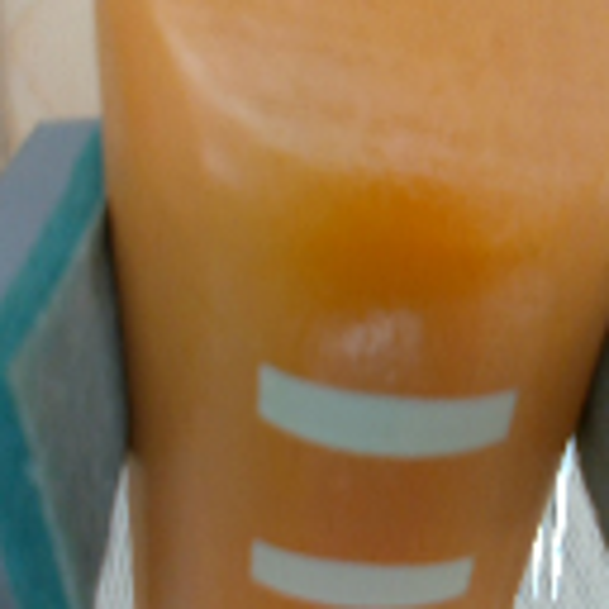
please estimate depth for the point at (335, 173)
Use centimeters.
about 4.7 cm
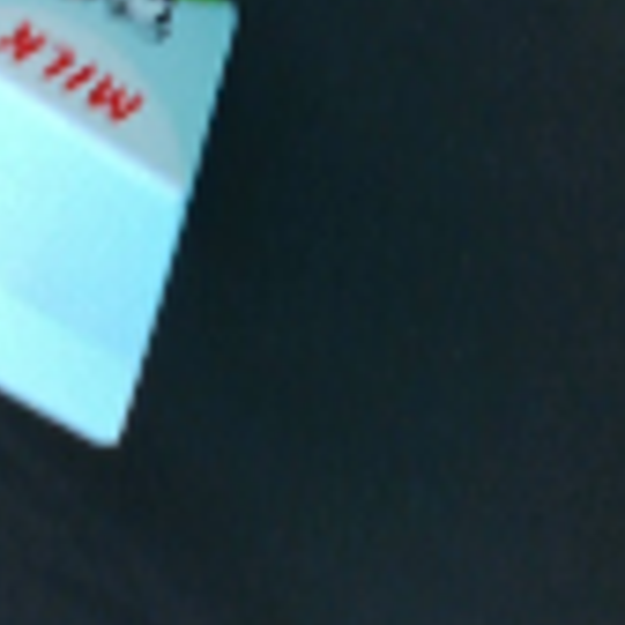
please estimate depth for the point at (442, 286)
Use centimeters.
about 23.6 cm
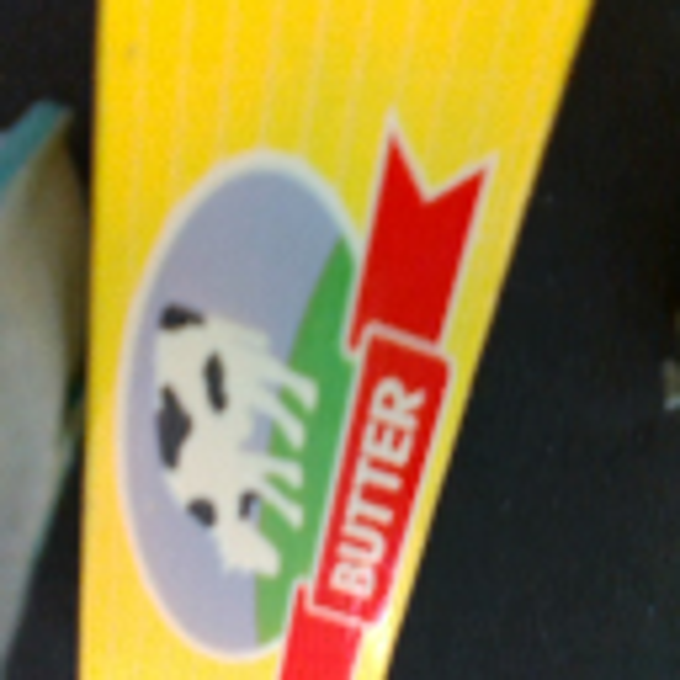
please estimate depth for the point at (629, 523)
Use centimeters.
about 7.9 cm
